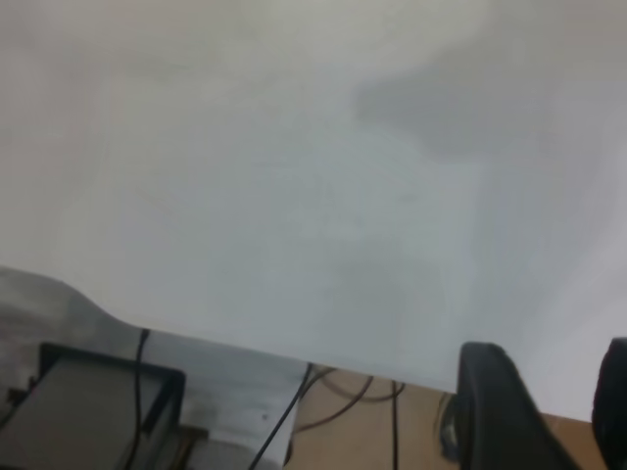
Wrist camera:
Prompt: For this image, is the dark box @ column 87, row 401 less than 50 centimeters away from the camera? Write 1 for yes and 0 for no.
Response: 0

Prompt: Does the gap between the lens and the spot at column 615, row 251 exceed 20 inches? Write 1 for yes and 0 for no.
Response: 0

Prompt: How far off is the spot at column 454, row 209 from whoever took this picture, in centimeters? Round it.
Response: 35 centimeters.

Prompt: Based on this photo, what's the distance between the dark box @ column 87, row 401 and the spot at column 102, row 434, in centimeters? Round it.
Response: 5 centimeters.

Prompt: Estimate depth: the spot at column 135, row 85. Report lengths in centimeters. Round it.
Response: 34 centimeters.

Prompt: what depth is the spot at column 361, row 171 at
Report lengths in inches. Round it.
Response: 14 inches.

